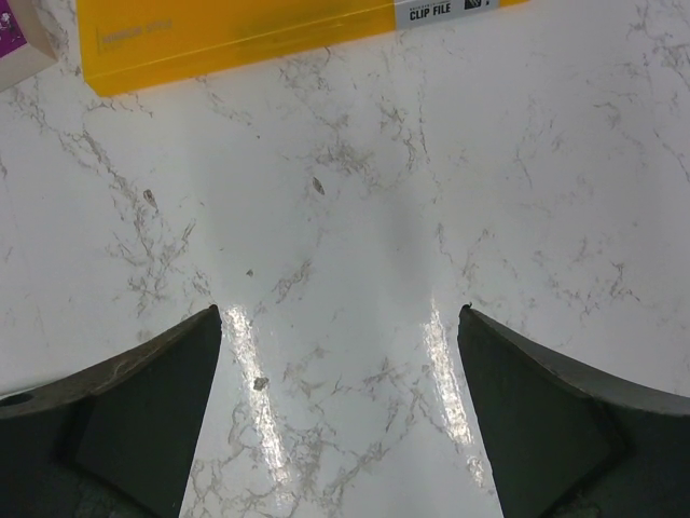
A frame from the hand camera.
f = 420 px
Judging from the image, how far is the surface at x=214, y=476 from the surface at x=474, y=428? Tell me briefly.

Looks like 19.8 cm.

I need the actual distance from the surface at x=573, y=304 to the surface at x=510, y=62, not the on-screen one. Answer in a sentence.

It's about 17.4 cm.

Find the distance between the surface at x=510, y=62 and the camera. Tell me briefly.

Maybe 29.0 cm.

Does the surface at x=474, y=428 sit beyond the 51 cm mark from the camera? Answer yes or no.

no

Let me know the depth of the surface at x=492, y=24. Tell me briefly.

29.0 cm from the camera.

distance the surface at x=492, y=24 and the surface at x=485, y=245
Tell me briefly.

Straight line: 15.4 cm.

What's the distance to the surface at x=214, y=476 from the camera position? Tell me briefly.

31.7 cm or so.

